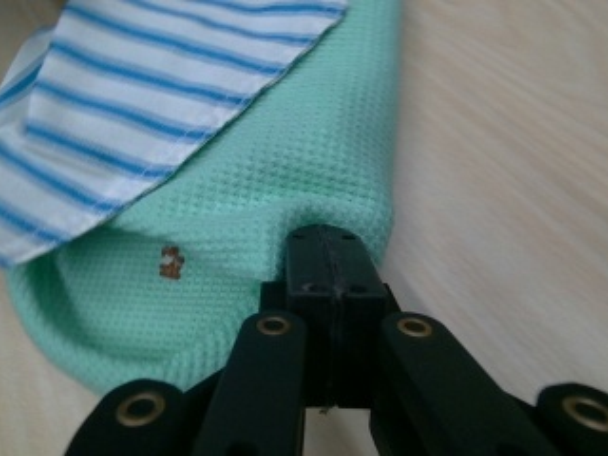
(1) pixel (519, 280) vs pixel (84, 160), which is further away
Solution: pixel (519, 280)
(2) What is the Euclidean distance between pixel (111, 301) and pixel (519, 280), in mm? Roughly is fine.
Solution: 107
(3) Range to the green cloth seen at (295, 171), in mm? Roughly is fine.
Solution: 92
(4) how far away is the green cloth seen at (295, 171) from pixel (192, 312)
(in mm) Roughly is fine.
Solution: 39
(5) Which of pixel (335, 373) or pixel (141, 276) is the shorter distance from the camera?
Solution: pixel (335, 373)
